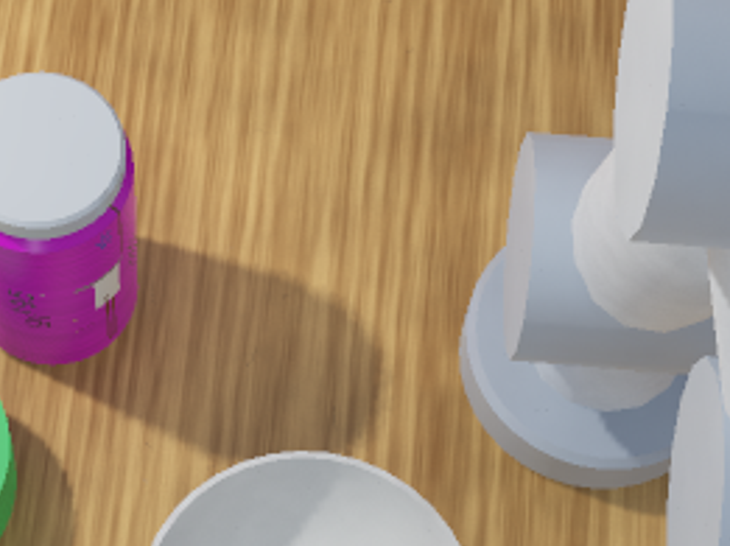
Q1. How much depth separates the spot at column 544, row 317 from the spot at column 267, row 102?
Options: 32.0 centimetres | 19.6 centimetres | 84.8 centimetres | 52.1 centimetres
A1. 19.6 centimetres

Q2. Guess how far the spot at column 387, row 477 is from the lens.
Options: 100.3 centimetres | 67.7 centimetres
A2. 100.3 centimetres

Q3. How far is the jar seen at column 46, row 217 away from the spot at column 387, row 477?
Options: 34.0 centimetres | 19.5 centimetres
A3. 19.5 centimetres

